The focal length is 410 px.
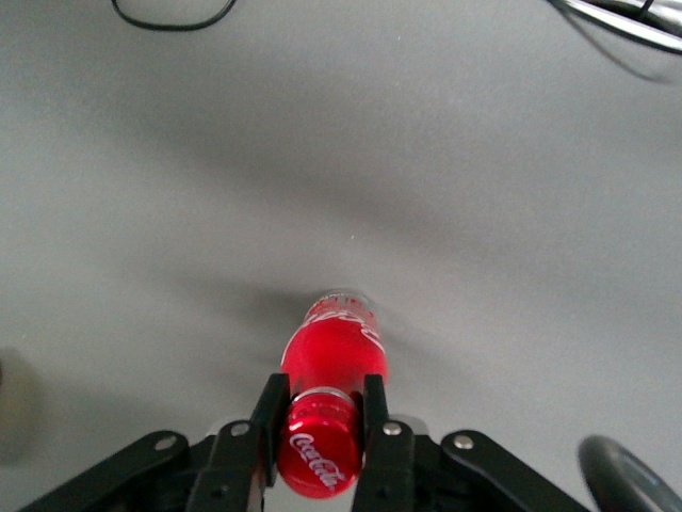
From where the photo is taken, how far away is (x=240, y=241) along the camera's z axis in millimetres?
296

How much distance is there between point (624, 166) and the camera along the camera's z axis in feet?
0.96

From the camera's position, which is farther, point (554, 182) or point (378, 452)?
point (554, 182)

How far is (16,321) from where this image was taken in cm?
30.0

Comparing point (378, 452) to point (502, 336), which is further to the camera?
point (502, 336)

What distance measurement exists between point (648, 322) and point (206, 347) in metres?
0.32

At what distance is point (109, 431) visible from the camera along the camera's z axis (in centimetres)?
30.3

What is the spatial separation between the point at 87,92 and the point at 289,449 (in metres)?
0.30

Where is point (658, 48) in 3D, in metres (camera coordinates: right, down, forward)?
(0.220, -0.146, 0.287)

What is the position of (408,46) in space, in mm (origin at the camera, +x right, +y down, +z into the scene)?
(44, -148, 288)

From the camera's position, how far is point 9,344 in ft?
0.99

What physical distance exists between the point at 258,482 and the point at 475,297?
0.741ft

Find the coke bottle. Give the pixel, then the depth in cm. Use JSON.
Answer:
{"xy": [333, 357], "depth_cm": 16.8}

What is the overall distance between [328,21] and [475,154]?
0.14 metres

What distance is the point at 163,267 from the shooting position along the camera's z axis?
297 mm

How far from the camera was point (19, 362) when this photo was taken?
0.30 m

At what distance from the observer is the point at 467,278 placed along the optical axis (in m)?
0.30
